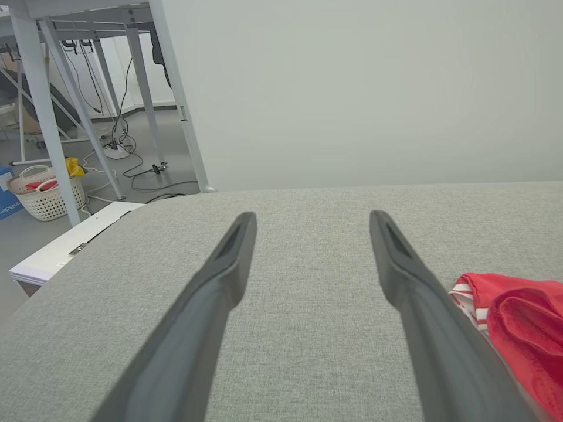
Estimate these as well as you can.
How far is pixel (x=151, y=221) from me, looking through this camera? Answer in centimetres. Roughly is fine. Leave out the unit. -> 44
When you look at this picture and think about how far things are from the camera, which would you say is nearer, pixel (x=113, y=149) or pixel (x=552, y=87)? -> pixel (x=552, y=87)
Next, the distance between pixel (x=151, y=221) and pixel (x=506, y=166). Answer in centimetres. Roughly is fine. Leave out the unit. -> 74
Estimate depth: pixel (x=273, y=35). Answer in centimetres. Roughly is fine. Leave out the unit. -> 56
